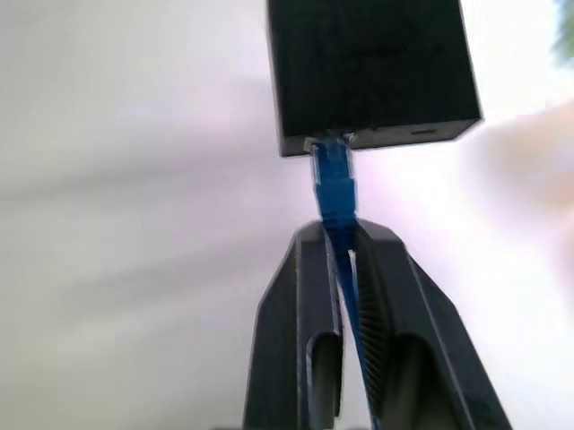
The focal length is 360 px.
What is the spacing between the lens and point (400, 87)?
8.9 centimetres

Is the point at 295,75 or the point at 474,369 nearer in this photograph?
the point at 474,369

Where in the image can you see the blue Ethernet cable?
[334, 184]

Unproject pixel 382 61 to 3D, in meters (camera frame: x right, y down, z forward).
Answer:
(0.025, -0.039, 0.089)

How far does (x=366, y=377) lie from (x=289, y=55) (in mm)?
77

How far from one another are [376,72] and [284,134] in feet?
0.094

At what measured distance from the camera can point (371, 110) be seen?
0.291ft

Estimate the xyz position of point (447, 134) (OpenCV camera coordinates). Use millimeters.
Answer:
(45, -22, 97)

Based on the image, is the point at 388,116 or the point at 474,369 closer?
the point at 474,369

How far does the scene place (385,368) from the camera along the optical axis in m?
0.065

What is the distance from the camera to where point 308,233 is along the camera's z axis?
0.288 feet

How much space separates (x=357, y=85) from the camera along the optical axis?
89 mm

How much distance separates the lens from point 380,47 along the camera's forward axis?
0.089 meters

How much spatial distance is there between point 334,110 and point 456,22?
0.127 feet

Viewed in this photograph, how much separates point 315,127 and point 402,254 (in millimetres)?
37

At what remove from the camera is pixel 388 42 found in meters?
0.089

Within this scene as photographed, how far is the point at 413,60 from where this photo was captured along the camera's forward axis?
0.089 m
